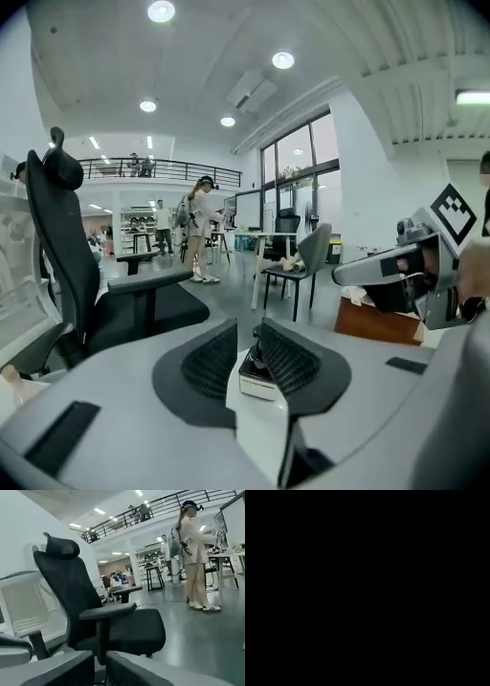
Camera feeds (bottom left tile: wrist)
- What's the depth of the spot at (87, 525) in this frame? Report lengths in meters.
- About 7.694 meters.
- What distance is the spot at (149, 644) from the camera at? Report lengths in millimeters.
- About 545 millimeters.
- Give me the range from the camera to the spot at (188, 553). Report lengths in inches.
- About 65.6 inches.
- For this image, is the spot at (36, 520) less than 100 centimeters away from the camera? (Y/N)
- N.
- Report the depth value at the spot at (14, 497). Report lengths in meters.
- About 2.101 meters.
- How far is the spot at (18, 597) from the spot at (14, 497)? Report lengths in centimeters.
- About 328.9 centimeters.
